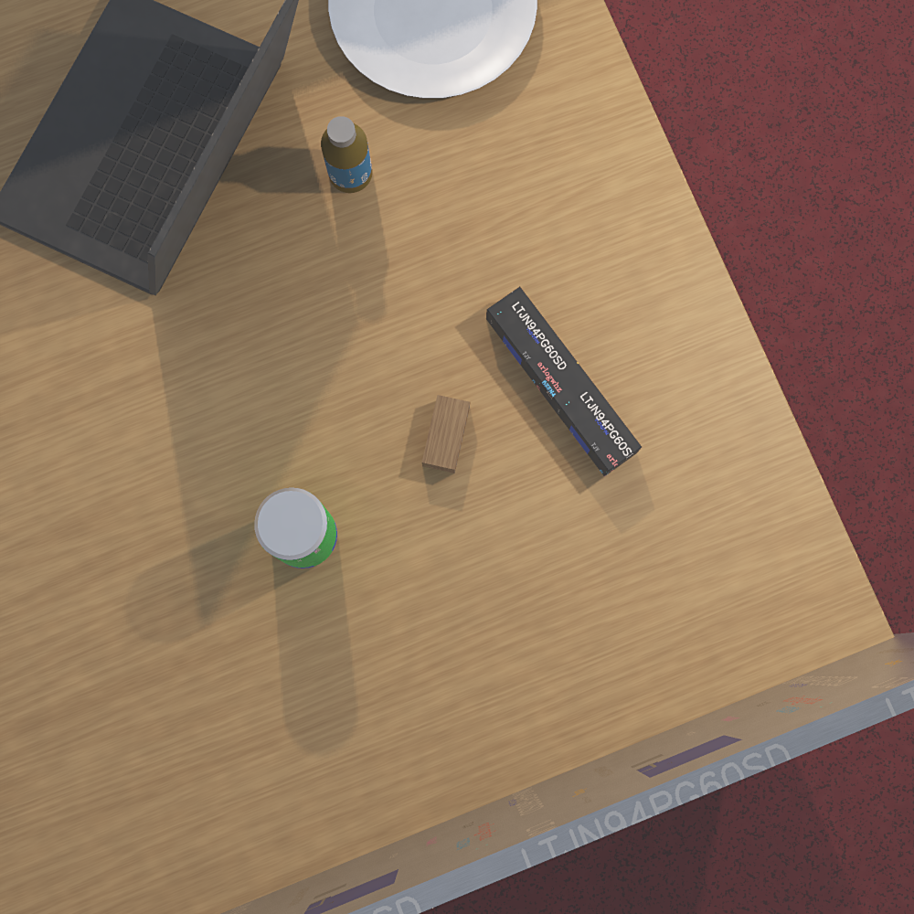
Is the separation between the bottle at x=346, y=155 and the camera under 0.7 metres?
nope

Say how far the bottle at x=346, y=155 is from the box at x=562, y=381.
around 0.34 metres

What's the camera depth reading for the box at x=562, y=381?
around 1.30 metres

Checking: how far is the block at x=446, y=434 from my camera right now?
around 1.31 metres

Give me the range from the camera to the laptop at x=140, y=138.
around 1.38 metres

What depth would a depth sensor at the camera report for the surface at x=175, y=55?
around 1.40 metres

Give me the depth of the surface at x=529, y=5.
around 1.40 metres

